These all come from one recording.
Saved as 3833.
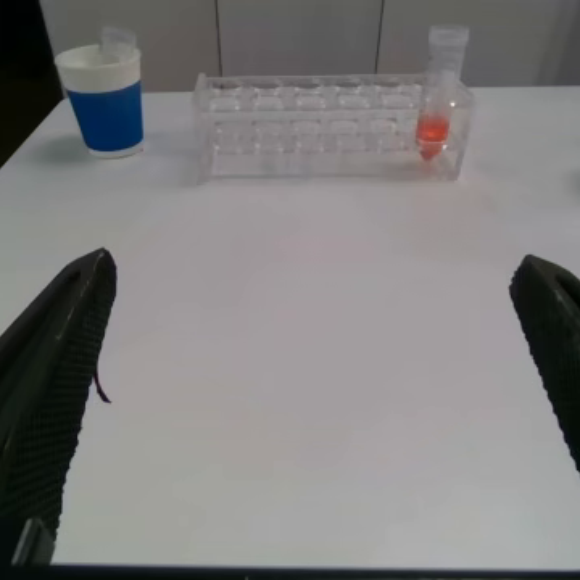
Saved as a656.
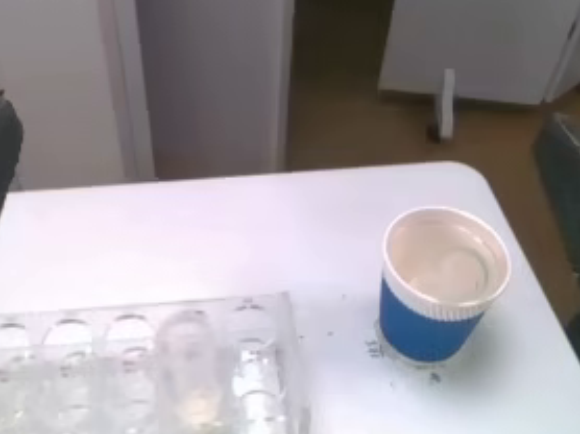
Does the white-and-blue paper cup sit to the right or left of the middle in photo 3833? left
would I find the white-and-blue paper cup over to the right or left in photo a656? right
